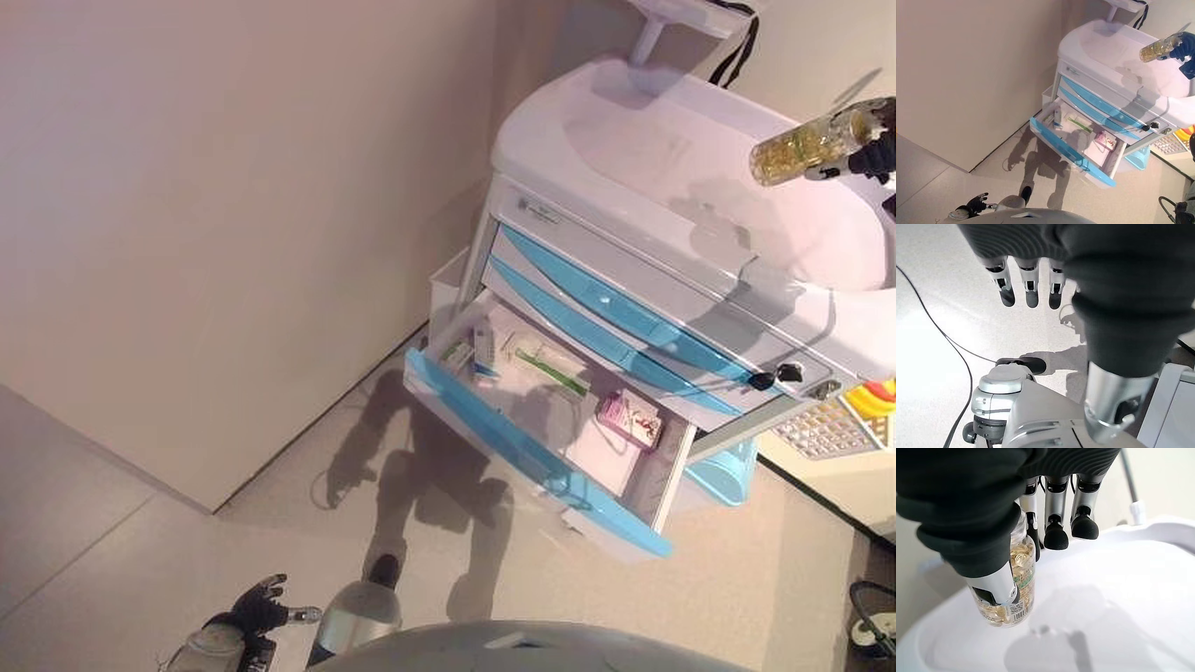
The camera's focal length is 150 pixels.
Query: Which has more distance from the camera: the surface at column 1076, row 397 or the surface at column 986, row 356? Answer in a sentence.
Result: Of the surface at column 986, row 356 and the surface at column 1076, row 397, the more distant from the viewpoint is the surface at column 1076, row 397.
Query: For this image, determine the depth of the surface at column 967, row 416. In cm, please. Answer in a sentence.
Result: The surface at column 967, row 416 has a depth from the camera of 49.6 cm.
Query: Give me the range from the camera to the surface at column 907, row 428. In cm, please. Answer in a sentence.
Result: The surface at column 907, row 428 lies at roughly 45.9 cm from the camera.
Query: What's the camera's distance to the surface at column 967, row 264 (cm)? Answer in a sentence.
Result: The surface at column 967, row 264 sits 53.9 cm from the camera.
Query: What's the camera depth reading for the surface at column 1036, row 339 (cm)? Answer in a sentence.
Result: From the lens, the surface at column 1036, row 339 is about 59.1 cm away.
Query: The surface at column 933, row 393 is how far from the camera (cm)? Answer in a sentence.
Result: In camera coordinates, the surface at column 933, row 393 has a depth of 47.9 cm.
